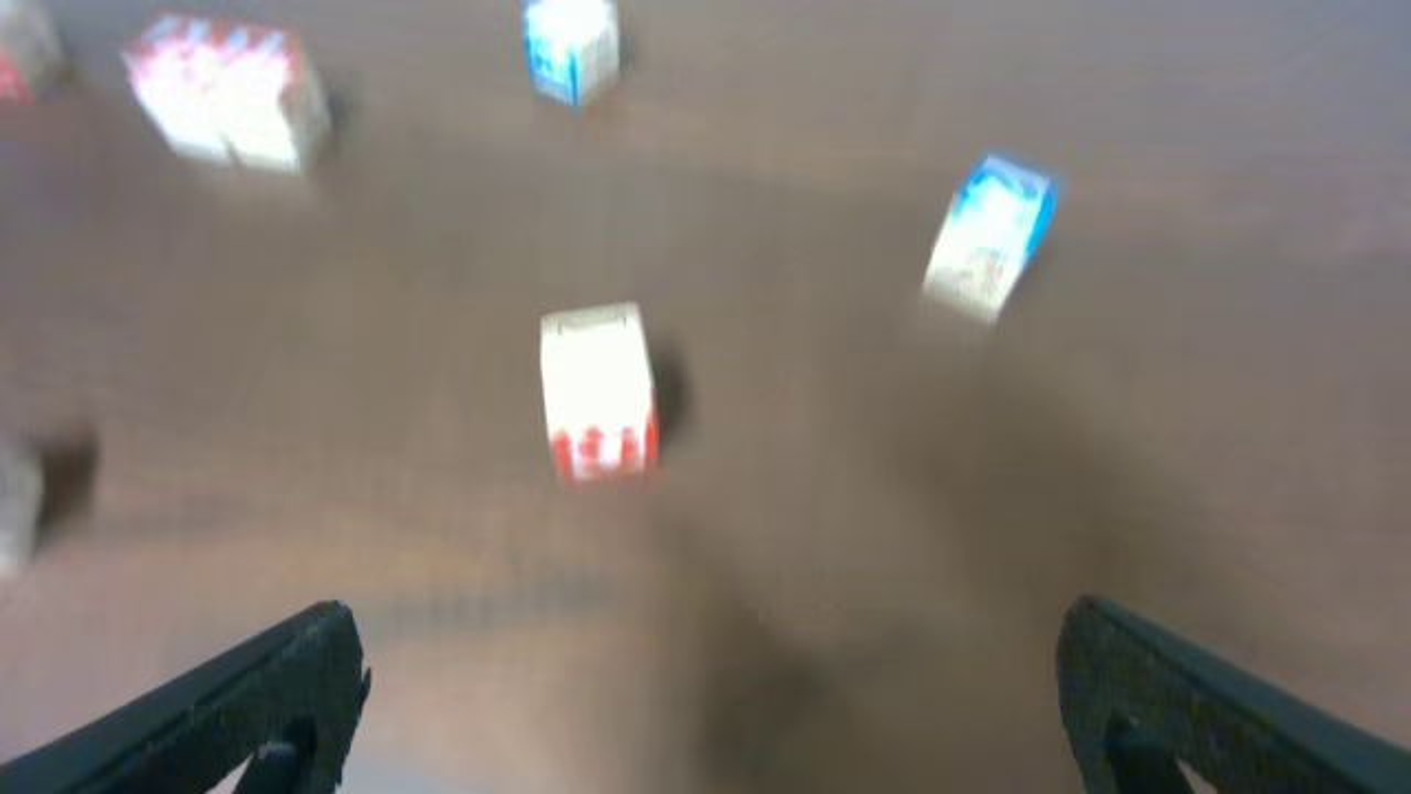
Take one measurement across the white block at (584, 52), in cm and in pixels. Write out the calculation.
Physical span ≈ 4.0 cm
Edges: (528, 52), (618, 52)
Span in the image = 618 - 528 = 90 px
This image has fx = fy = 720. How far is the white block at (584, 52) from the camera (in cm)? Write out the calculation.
Depth = focal length × physical span / span in the image = 720 × 4.0 / 90 = 32.0 cm
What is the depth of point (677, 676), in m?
0.191
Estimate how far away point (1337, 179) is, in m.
0.301
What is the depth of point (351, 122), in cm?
31.2
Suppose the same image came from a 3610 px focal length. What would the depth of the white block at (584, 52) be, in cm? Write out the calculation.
Depth = focal length × physical span / span in the image = 3610 × 4.0 / 90 = 160.4 cm
